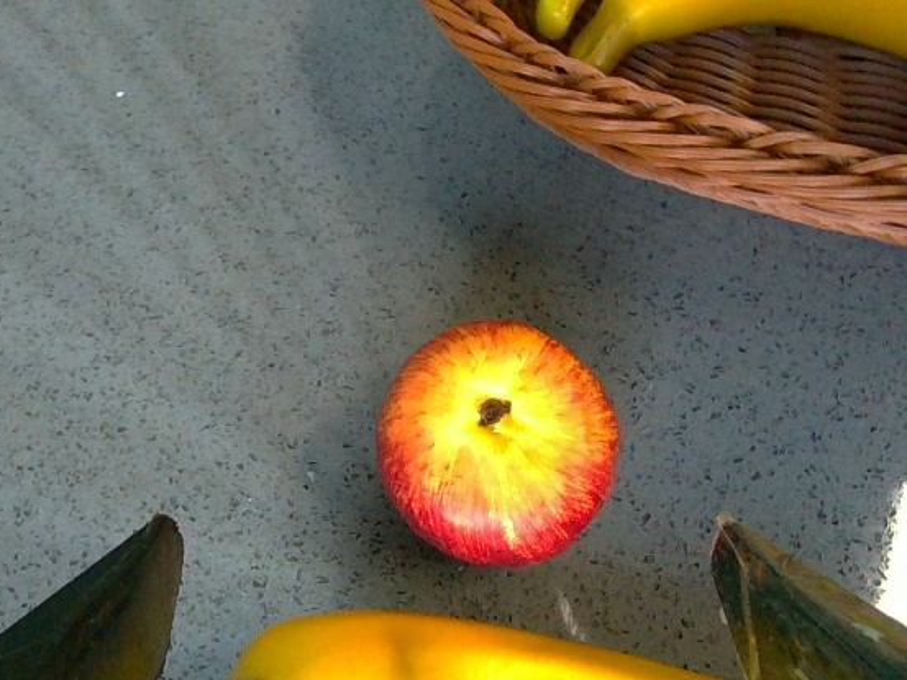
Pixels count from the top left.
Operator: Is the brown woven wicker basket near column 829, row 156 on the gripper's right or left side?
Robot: Right.
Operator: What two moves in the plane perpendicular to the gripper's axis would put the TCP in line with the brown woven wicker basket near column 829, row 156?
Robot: 113 mm right; 39 mm up.
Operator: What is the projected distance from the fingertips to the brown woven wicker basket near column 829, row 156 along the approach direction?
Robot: Approximately 108 mm.
